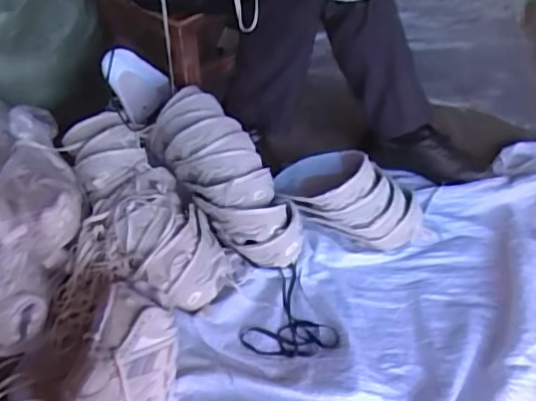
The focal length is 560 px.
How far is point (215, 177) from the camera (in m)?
0.982
